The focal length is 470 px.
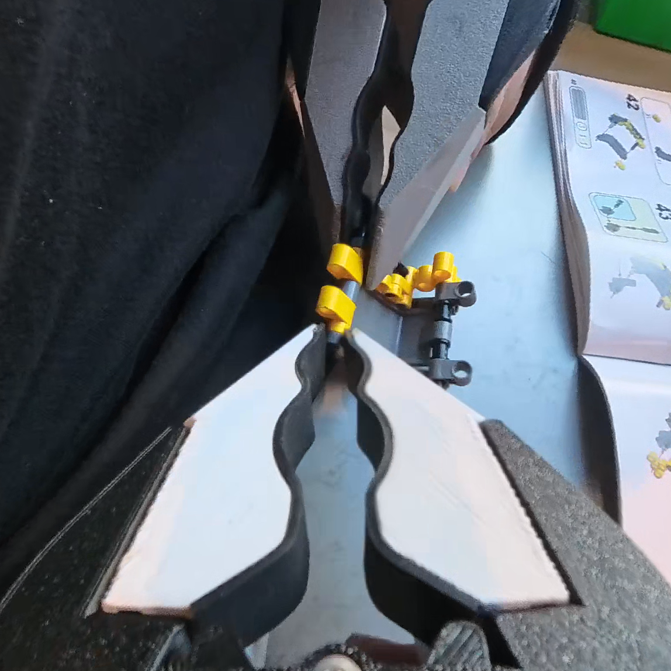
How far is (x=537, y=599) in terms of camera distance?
0.199 feet

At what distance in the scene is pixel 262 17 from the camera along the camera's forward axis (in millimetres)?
165

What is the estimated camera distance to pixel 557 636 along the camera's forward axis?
5.6 cm

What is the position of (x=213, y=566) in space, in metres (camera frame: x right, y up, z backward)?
(-0.018, -0.034, -0.065)

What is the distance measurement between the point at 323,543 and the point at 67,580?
10.1cm

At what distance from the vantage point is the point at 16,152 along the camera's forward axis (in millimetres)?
90

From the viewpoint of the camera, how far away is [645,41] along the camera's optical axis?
1.031 ft

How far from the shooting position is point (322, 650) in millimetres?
125

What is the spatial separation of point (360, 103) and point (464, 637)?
15.9 centimetres

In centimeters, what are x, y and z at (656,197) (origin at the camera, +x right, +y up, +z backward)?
(15.7, 6.4, -23.7)

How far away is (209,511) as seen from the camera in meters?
0.074

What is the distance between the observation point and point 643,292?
7.82 inches

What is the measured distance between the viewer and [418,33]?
0.162 meters

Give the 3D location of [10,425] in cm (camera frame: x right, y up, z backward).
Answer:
(-7.6, -2.2, -11.0)
